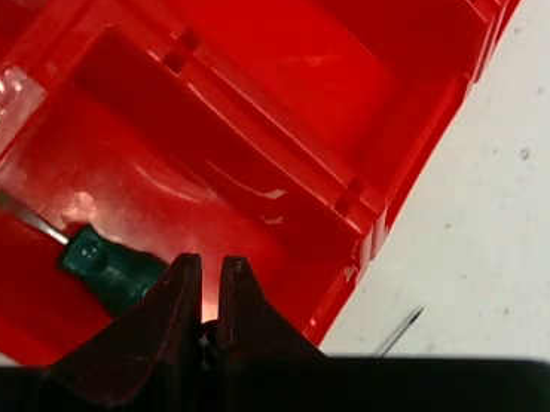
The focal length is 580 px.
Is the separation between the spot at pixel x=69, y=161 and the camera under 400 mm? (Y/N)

Y

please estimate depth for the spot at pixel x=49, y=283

approx. 251 mm

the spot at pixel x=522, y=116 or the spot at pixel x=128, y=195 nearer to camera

the spot at pixel x=128, y=195

